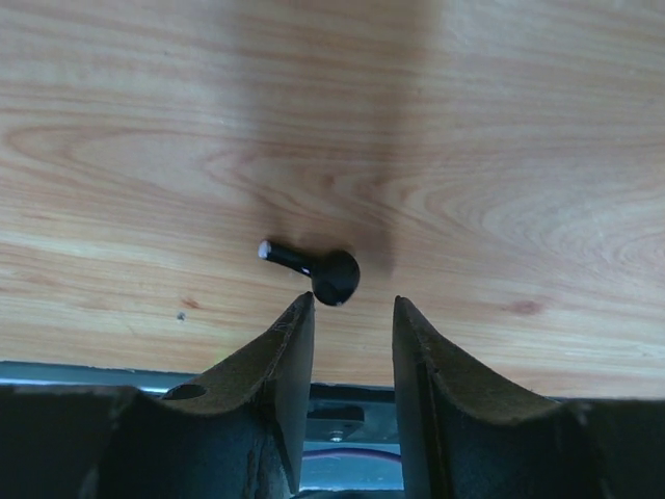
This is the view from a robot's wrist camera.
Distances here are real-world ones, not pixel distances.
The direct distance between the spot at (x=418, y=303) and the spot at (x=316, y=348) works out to 6.4 cm.
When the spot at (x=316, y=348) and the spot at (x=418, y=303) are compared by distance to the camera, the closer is the spot at (x=418, y=303).
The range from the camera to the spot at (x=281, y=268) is 15.4 cm.
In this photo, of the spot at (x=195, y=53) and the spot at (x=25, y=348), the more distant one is the spot at (x=25, y=348).
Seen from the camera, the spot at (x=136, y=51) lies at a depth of 8.7 cm.
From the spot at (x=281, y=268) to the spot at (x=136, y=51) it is 8.2 cm.
